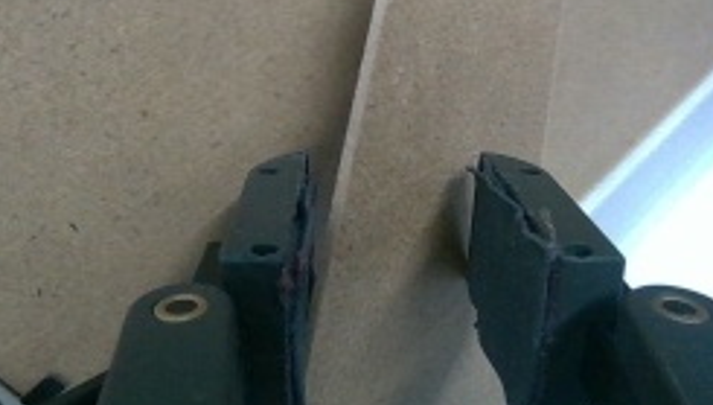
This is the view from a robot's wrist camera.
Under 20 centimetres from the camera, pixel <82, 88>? yes
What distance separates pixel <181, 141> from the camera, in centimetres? ~11.7 centimetres
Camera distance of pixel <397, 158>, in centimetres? ~9.6 centimetres
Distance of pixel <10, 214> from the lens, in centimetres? ~9.9 centimetres
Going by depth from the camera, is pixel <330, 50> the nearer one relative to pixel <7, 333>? no
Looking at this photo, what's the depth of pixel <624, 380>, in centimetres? ~7.1 centimetres
